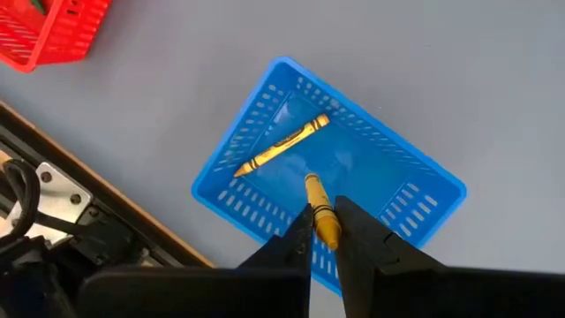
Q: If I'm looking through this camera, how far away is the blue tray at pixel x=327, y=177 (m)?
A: Its depth is about 0.246 m.
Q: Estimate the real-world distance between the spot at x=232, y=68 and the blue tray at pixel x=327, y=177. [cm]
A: ~12.0 cm
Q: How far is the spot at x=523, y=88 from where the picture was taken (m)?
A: 0.225 m.
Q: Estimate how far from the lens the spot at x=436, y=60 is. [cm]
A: It's about 22.5 cm away.
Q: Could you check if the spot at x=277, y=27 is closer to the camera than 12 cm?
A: no
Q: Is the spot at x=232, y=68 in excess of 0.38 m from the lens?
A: no
